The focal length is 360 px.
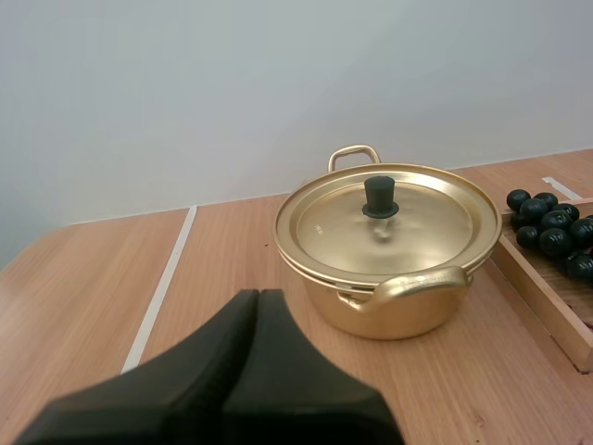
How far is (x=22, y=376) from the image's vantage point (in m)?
0.289

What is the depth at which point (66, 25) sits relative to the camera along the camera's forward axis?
379 mm

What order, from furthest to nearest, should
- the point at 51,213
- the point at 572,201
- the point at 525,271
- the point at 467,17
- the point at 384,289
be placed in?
the point at 51,213 > the point at 467,17 > the point at 572,201 > the point at 525,271 > the point at 384,289

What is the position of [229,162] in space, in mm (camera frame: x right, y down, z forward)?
(-97, -77, 473)

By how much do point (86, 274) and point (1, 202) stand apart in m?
0.212

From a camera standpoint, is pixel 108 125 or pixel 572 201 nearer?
pixel 572 201

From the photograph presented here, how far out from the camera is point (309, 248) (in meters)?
0.265

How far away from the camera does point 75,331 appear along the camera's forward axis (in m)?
0.325

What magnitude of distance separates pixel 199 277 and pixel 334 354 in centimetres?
17.0

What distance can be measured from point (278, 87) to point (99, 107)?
215mm

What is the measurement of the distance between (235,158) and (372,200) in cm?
25.2

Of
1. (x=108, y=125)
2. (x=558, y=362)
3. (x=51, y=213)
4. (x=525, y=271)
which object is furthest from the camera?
(x=51, y=213)

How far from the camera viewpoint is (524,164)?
18.67 inches

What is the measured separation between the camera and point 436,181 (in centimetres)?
31.5

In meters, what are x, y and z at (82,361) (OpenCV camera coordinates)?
(-0.182, 0.115, 0.294)

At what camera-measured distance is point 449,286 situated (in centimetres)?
18.6

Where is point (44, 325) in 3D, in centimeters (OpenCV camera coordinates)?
(-24.5, 9.9, 33.8)

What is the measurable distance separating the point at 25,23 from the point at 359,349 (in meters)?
0.463

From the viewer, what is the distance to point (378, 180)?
0.273 metres

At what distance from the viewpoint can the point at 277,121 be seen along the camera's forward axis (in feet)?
1.466

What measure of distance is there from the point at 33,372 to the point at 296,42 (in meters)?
0.401

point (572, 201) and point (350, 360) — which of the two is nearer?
point (350, 360)

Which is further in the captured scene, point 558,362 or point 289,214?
point 289,214
